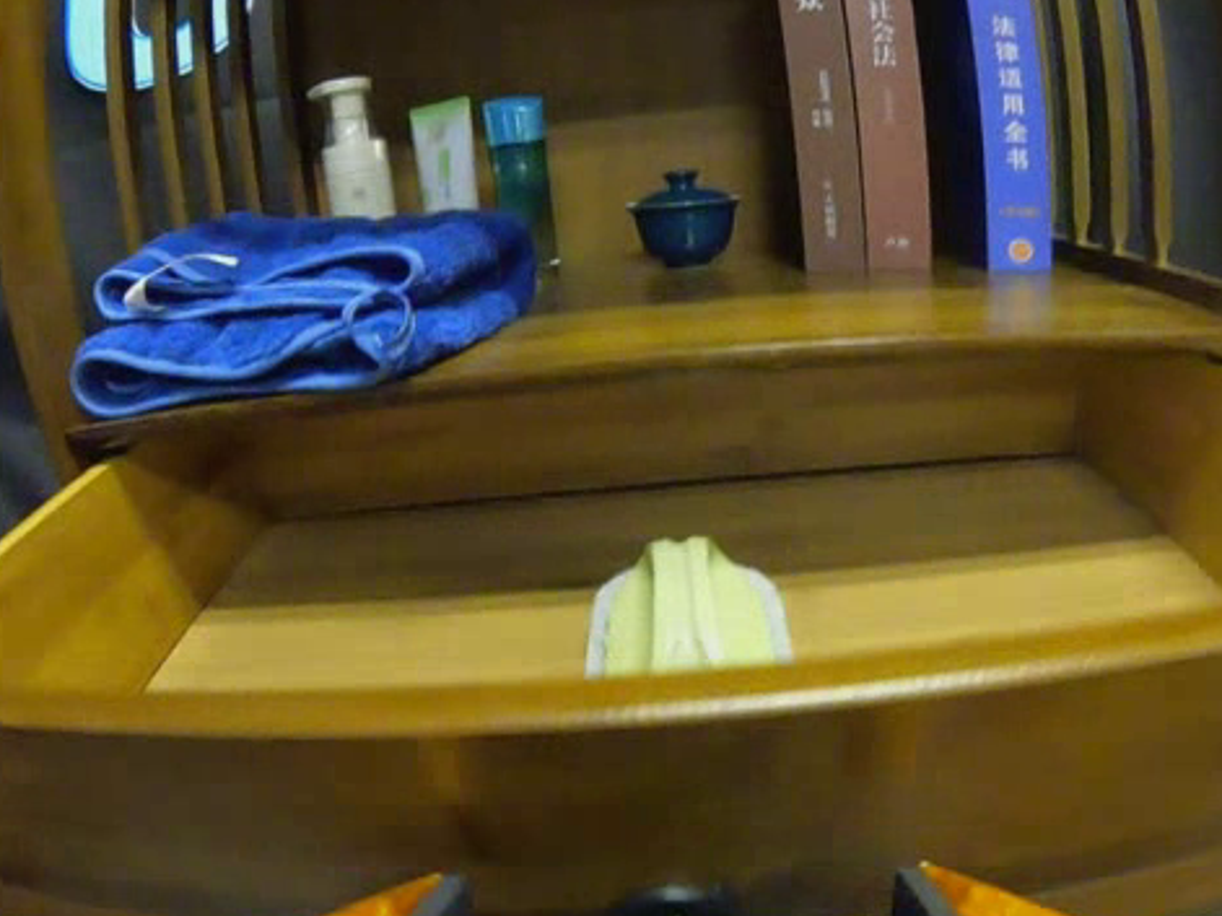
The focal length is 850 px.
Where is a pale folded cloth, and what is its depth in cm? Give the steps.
Position in the image: (688, 608)
Edge pixels: (593, 612), (779, 596)
Size in the image = sqrt((779 - 593)^2 + (612 - 596)^2) = 187 px
True size ≈ 6.9 cm
Distance = focal length * true size / size in the image = 850 * 6.9 / 187 = 31.4 cm
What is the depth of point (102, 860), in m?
0.15
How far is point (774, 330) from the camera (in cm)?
32.6
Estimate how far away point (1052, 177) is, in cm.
45.2
